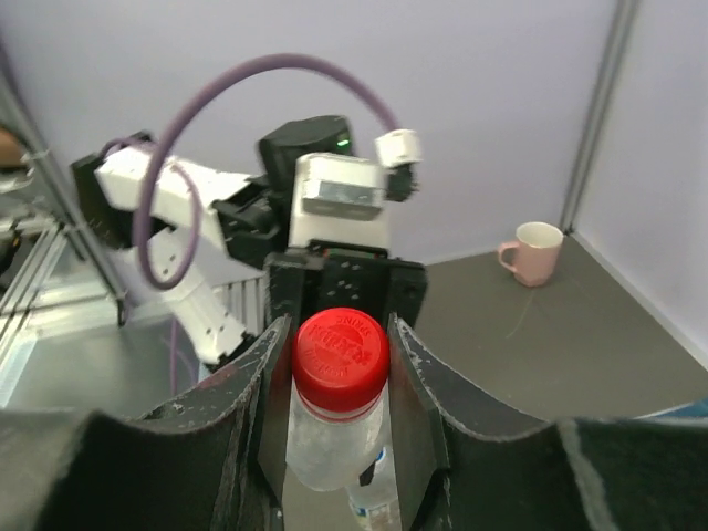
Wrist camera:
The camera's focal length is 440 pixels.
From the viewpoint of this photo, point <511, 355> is 75.6cm away.
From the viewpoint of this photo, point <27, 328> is 90.6cm away.
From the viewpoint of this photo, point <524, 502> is 4.5cm away.
